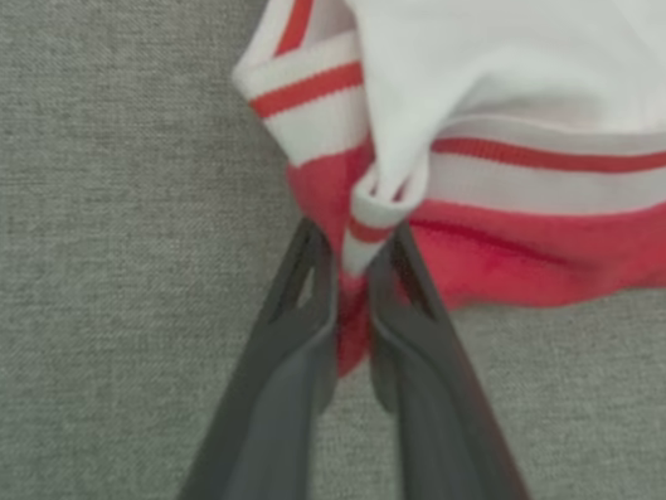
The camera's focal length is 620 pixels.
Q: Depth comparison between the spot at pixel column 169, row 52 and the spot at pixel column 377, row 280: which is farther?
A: spot at pixel column 169, row 52
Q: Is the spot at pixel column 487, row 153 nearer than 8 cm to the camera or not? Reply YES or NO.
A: NO
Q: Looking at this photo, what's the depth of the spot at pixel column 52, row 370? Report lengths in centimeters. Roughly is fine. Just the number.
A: 13
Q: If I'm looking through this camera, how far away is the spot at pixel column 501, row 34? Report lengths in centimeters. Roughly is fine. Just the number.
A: 10
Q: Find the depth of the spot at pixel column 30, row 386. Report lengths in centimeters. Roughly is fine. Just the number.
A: 13
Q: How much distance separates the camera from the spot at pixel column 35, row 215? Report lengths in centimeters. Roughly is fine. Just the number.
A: 13
